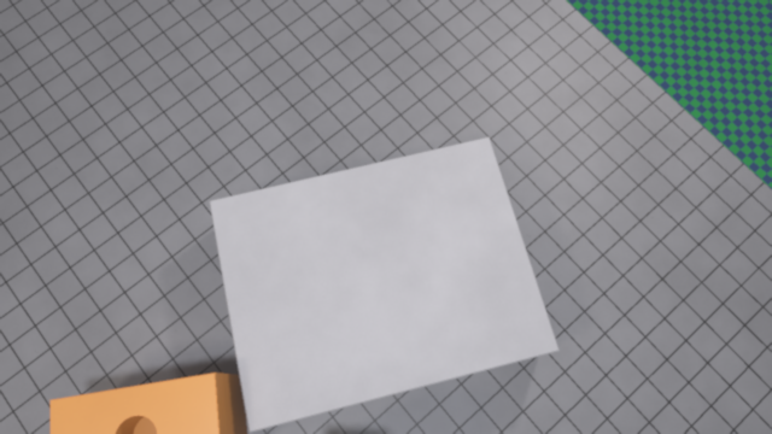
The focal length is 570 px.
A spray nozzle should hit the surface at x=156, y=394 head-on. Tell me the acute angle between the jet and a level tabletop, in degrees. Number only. 90
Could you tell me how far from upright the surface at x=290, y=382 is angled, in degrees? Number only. 90
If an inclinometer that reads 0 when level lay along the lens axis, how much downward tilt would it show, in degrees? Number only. 73
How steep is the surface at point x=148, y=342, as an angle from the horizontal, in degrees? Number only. 0
